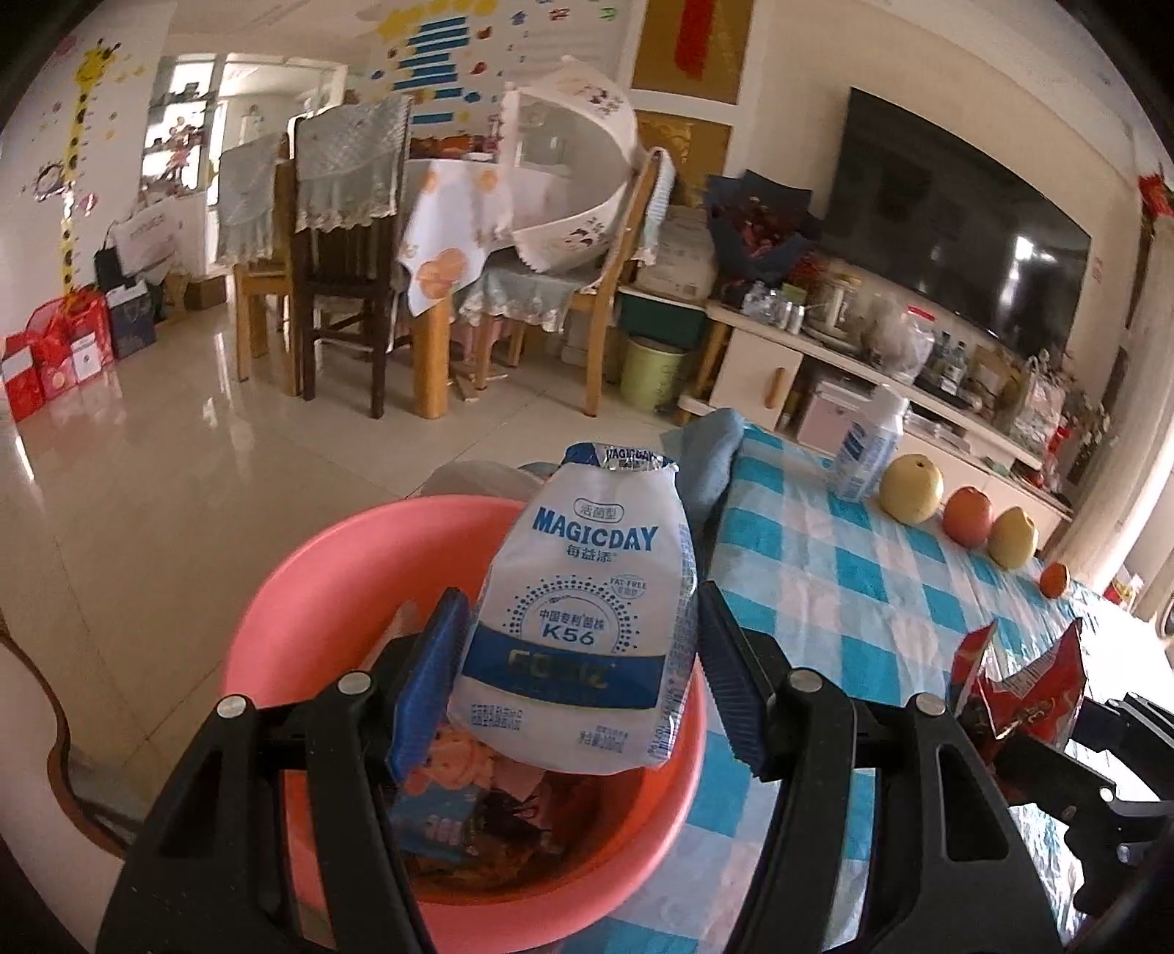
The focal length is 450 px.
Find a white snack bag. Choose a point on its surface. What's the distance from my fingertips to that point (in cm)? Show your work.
Where the fingertips would meet: at (578, 596), depth ≈ 13.1 cm
White snack bag: at (577, 664), depth ≈ 9.9 cm
Forward = object depth - fingertip depth = 9.9 - 13.1 = -3.2 cm
Right of the fingertips ≈ 0.0 cm
Down from the fingertips ≈ 0.9 cm
Total distance = √(forward² + right² + down²) = √((-3.2)² + 0.0² + 0.9²) = 3.3 cm
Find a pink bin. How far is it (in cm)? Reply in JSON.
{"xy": [323, 607], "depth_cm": 20.9}
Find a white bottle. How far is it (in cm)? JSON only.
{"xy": [874, 435], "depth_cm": 39.7}
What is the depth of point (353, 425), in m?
1.244
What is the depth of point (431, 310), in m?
1.146
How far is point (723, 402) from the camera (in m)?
1.451
